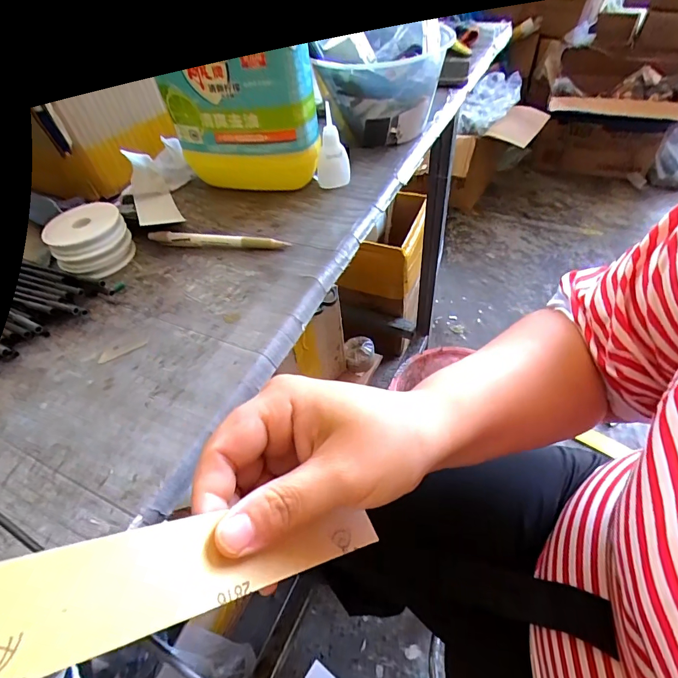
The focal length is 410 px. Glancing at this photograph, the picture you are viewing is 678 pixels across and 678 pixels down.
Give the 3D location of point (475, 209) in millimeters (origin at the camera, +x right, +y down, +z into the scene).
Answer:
(672, -637, 2009)

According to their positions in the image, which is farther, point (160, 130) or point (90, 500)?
point (160, 130)

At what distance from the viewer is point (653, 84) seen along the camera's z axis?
173.7cm

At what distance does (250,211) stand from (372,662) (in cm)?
88.1

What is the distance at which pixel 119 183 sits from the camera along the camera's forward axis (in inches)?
18.06

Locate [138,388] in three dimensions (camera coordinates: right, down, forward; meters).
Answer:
(-0.139, 0.035, 0.282)

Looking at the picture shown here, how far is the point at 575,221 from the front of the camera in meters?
1.817

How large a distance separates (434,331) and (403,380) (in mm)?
473

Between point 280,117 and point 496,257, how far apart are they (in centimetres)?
154.2

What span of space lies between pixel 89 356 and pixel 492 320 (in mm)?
1349

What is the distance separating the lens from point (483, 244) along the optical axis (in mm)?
1812

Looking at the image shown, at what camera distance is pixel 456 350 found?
0.986m

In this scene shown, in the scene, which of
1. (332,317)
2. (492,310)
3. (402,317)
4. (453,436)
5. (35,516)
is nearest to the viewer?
(453,436)

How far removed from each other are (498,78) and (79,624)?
2.521 metres

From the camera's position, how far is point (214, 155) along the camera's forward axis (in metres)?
0.411

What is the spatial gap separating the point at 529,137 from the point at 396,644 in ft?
6.956

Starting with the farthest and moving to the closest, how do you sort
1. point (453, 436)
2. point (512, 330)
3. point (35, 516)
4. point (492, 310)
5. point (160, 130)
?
point (492, 310), point (160, 130), point (512, 330), point (35, 516), point (453, 436)

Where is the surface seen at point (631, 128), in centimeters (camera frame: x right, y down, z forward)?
(125.8, -90.8, 175.3)

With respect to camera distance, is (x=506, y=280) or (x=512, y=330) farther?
(x=506, y=280)

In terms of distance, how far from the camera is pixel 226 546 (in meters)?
0.144

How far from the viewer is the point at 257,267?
0.357 m

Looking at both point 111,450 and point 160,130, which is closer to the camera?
point 111,450

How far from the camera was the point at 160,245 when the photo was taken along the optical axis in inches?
15.33
